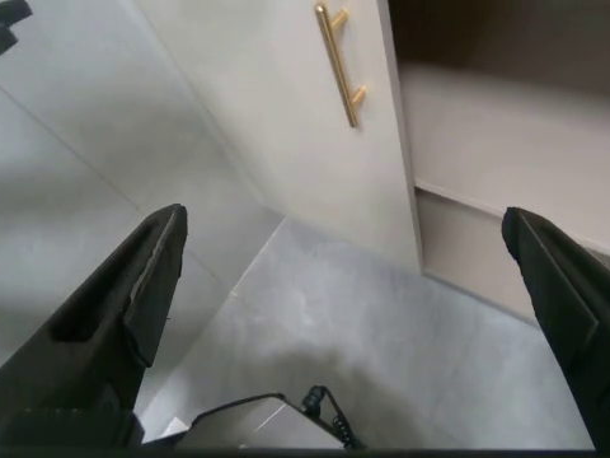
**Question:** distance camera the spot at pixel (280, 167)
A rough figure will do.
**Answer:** 70 centimeters

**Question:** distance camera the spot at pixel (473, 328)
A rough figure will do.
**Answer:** 85 centimeters

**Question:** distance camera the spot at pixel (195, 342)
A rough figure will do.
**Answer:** 111 centimeters

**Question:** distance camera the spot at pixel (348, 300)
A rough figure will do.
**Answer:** 100 centimeters

